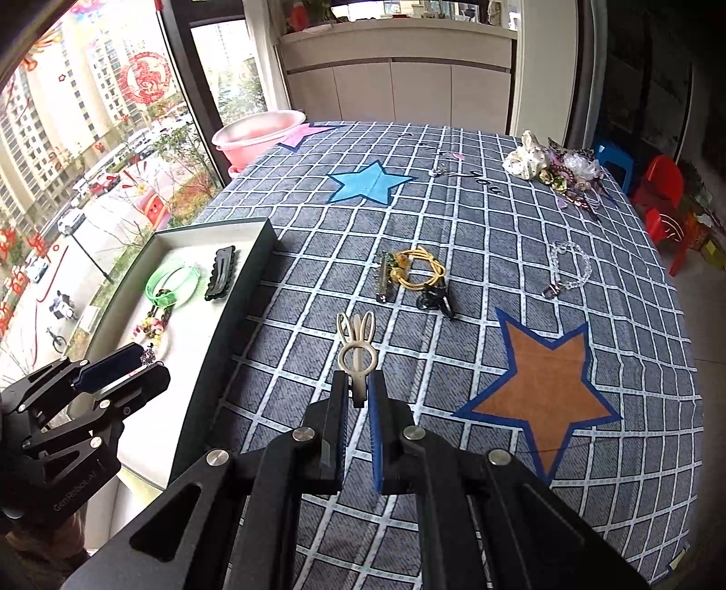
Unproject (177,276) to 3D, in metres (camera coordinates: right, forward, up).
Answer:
(-0.230, 0.306, 0.043)

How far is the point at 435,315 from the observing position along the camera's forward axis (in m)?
0.231

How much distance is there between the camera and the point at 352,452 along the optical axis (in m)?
0.179

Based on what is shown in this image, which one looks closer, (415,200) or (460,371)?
(460,371)

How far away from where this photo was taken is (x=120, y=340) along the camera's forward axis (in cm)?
26.2

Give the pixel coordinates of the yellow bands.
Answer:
(420, 270)

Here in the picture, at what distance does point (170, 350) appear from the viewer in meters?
0.242

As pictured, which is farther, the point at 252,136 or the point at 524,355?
the point at 252,136

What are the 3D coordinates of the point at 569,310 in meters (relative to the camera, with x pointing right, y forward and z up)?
(0.210, 0.215, 0.000)

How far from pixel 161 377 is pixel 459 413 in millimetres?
201

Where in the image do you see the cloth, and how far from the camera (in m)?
[454,363], 0.207 m

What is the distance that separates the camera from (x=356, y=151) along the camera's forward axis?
17.03 inches

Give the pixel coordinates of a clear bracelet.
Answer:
(570, 268)

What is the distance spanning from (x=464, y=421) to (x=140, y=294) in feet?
1.338

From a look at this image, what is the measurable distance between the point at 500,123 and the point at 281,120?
1.055 meters

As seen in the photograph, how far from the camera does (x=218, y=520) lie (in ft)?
0.145

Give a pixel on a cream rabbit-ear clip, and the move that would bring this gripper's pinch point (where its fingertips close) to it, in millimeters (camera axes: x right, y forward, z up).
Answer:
[357,347], offset (0, 7, 18)

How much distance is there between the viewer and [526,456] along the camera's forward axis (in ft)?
0.509

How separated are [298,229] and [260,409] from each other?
21.3cm

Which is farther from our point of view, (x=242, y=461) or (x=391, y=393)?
(x=391, y=393)

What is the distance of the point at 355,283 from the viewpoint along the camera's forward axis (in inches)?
10.44
